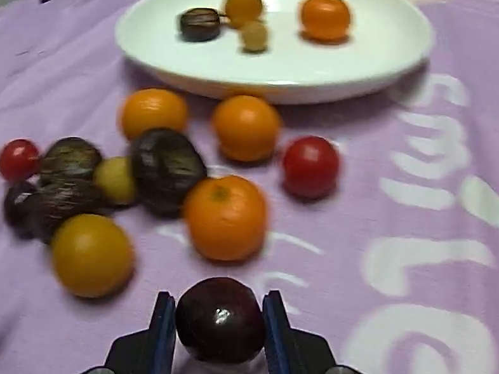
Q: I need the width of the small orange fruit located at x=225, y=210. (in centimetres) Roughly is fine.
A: 4cm.
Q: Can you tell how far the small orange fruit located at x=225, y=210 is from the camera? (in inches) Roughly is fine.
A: 6in.
